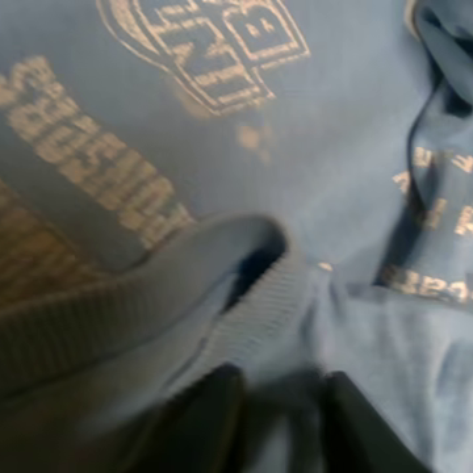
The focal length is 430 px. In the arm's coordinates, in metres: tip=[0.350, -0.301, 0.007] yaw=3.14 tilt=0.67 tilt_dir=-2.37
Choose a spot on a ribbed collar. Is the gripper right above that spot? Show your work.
Ribbed collar: at (246, 284)
Going straight down, the gripper lands at: (261, 374)
Error right in the picture ≈ -0.003 m
Error up in the picture ≈ 0.022 m
Picture right, in the arm's axes = (cos(yaw), sin(yaw)) = (cos(3.14), sin(3.14)) = (-1.000, 0.002)
Picture up, in the arm's axes = (-sin(yaw), cos(yaw)) = (-0.002, -1.000)
Move = error right × picture right + error up × picture up = -0.003 × (-1.000, 0.002) + 0.022 × (-0.002, -1.000) = (0.003, -0.022) m
Target = tip + move = (0.350, -0.301) + (0.003, -0.022) = (0.353, -0.323) m
Distance to move = √(0.003² + (-0.022)²) = 0.022 m
Lined up (within 0.02 m)? 0.022 ≥ 0.02, so no
